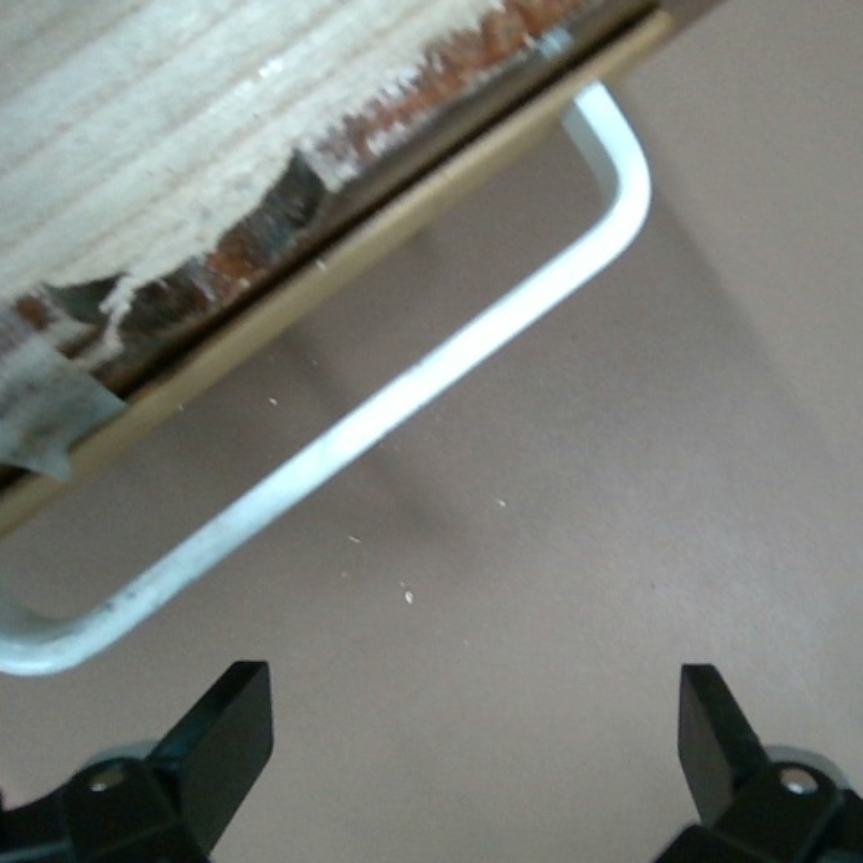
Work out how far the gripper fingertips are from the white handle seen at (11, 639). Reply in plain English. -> That's about 3.7 inches.
